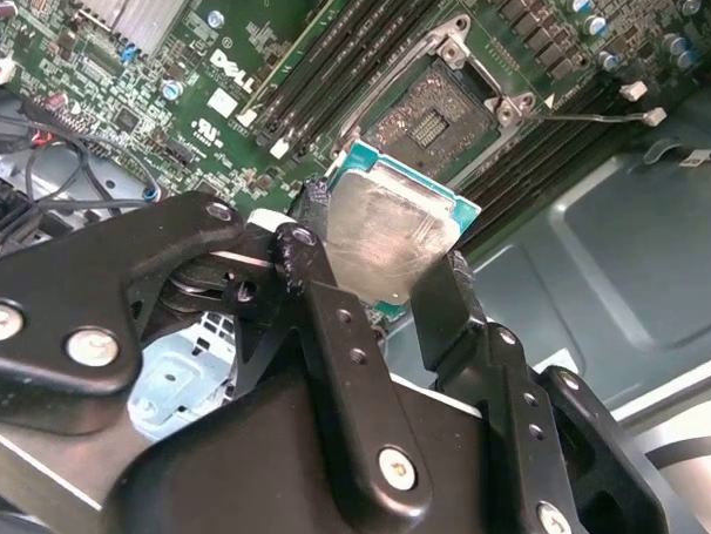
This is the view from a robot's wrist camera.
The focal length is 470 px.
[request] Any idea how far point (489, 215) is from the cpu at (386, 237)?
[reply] 6.6 inches
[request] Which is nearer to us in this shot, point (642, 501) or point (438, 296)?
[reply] Point (642, 501)
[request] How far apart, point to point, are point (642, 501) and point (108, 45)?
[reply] 11.4 inches
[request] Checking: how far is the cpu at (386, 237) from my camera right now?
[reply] 5.8 inches
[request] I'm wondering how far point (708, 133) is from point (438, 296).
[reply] 7.6 inches
